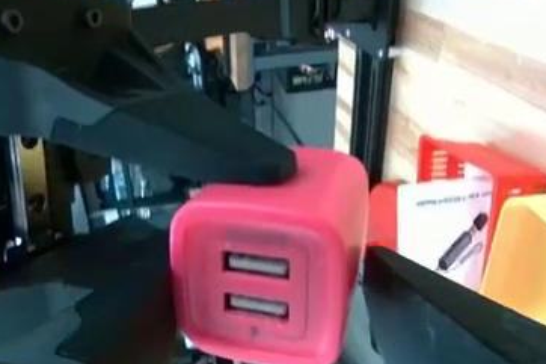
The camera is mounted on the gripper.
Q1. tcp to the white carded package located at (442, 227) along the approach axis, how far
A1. about 27.0 centimetres

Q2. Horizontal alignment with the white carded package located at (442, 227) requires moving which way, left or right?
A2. right

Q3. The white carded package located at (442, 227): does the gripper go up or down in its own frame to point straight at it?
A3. down

